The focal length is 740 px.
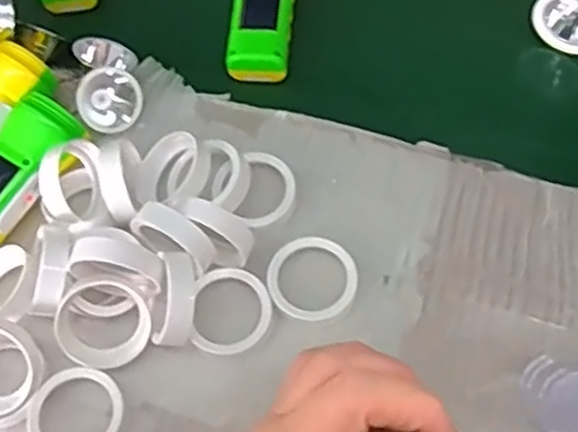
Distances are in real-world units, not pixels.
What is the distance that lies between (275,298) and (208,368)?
0.057 meters

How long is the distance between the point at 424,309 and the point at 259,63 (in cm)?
19.9

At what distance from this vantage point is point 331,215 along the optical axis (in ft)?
1.544

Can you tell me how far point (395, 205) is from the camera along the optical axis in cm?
46.8

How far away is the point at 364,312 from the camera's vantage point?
17.52 inches

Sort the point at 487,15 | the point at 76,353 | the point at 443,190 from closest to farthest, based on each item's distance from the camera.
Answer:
1. the point at 76,353
2. the point at 443,190
3. the point at 487,15

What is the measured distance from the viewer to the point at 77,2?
1.801 ft

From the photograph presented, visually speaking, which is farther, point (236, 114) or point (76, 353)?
point (236, 114)

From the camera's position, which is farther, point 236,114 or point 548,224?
point 236,114

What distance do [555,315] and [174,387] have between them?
0.224m

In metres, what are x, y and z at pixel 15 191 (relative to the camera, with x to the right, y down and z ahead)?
(-0.169, -0.015, 0.451)

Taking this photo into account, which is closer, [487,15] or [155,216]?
[155,216]

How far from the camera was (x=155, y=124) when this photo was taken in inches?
19.98

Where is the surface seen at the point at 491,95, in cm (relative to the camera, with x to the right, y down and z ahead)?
(14.9, -8.9, 55.2)

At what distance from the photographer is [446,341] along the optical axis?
0.435m

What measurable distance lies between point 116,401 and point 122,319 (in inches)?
2.18

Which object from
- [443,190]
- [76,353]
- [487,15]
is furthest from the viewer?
[487,15]

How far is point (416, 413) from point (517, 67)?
0.354 metres

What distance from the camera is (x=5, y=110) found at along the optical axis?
473mm

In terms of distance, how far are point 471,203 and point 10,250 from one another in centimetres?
28.9

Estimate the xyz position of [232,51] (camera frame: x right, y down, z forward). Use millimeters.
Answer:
(-39, -114, 507)

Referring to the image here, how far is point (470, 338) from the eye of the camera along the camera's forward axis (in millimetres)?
434

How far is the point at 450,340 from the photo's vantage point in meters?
0.434
